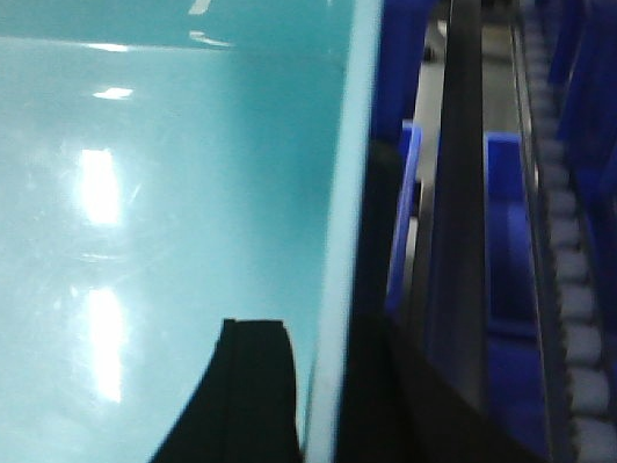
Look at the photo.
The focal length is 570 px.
The distance from the camera to pixel 137,115 is 21.1 centimetres.
In the real scene, pixel 137,115 and pixel 539,234 are separated by 36.4 centimetres, point to point.
The z-distance from the camera to pixel 589,154 is 49.5 centimetres.
